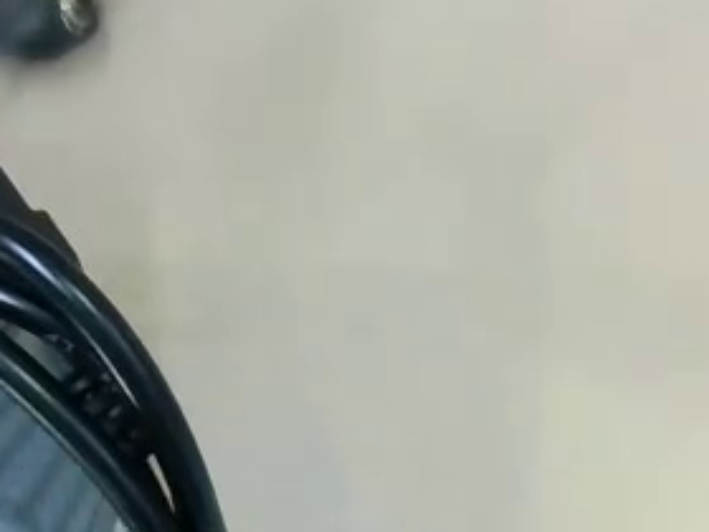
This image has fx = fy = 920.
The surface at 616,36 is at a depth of 0.321 metres.
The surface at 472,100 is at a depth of 0.327 metres.
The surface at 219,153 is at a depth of 0.332 metres.
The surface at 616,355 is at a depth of 0.351 metres.
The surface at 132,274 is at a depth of 0.343 metres.
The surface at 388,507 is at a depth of 0.367 metres.
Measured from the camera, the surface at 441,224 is 0.338 metres away.
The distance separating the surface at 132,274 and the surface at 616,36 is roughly 0.201 metres.
